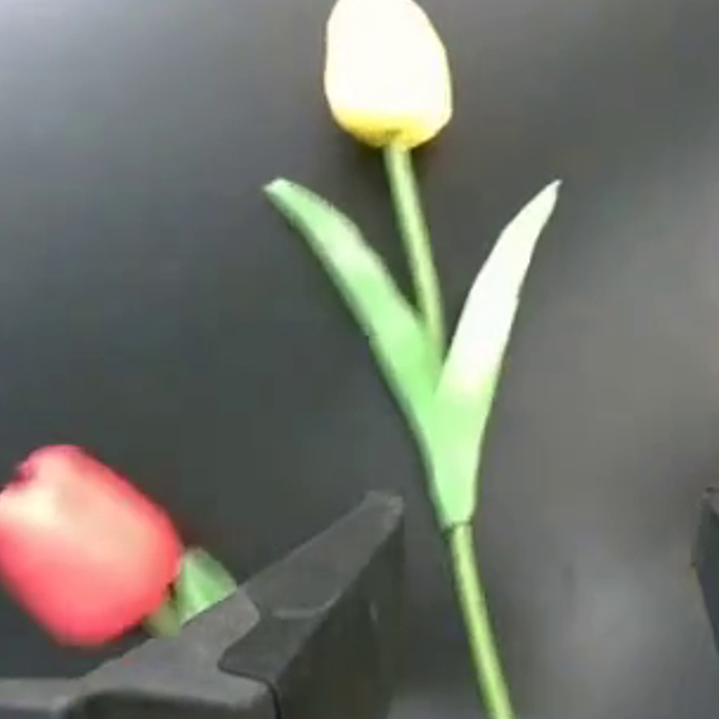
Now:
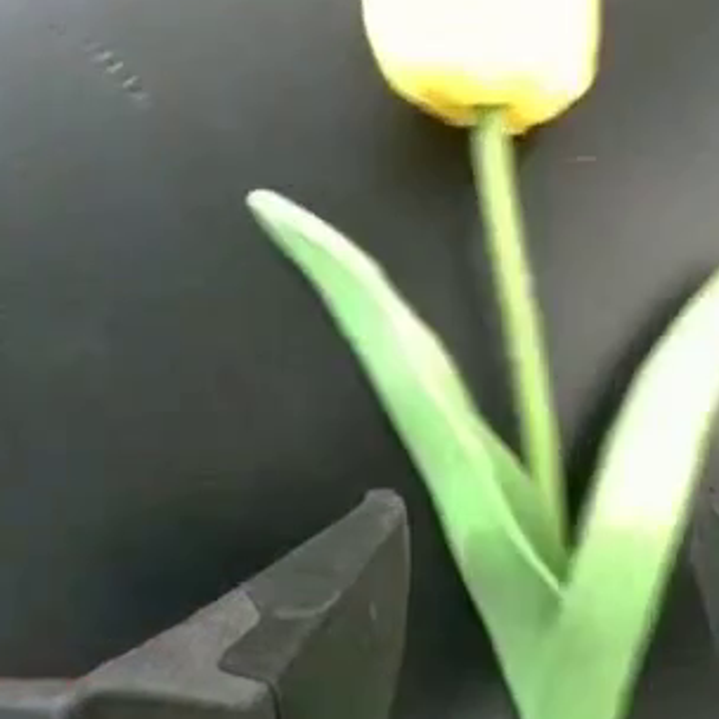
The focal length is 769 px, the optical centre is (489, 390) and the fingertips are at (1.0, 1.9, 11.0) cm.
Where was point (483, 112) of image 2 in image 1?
[389, 136]
